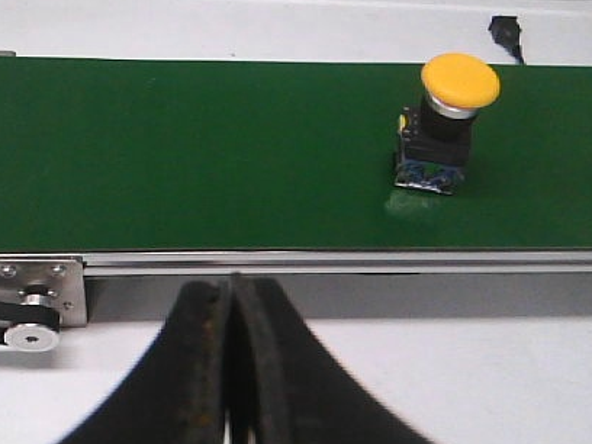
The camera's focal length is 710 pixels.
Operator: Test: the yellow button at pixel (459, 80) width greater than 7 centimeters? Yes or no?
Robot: no
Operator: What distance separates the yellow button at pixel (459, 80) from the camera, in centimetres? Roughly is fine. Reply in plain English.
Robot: Roughly 36 centimeters.
